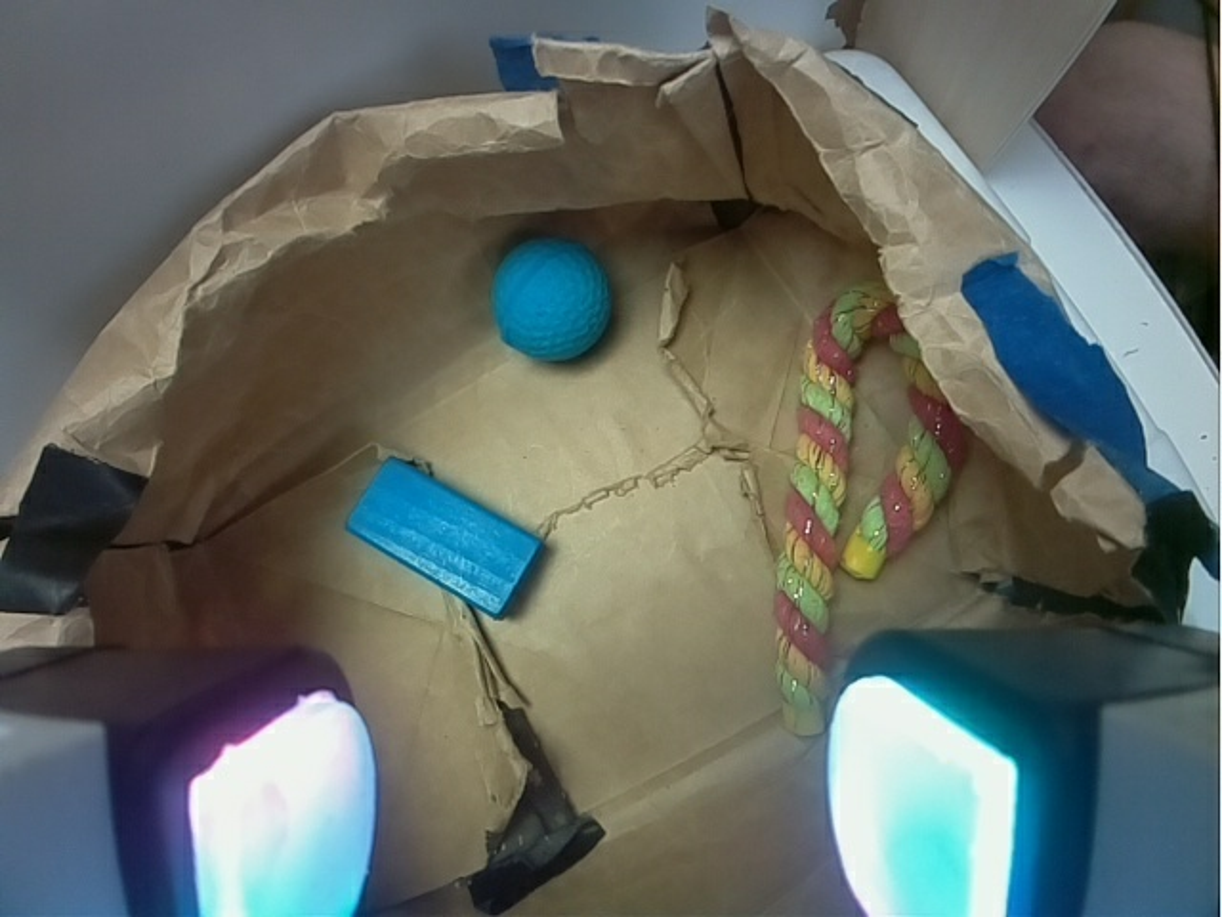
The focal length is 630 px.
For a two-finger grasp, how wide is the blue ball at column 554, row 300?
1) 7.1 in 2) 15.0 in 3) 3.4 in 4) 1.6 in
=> 4)
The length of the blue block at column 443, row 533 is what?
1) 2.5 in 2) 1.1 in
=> 1)
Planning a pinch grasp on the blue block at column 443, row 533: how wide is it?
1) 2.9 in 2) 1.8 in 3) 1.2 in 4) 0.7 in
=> 3)
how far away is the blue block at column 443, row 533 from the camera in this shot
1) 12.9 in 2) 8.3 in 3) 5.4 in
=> 2)
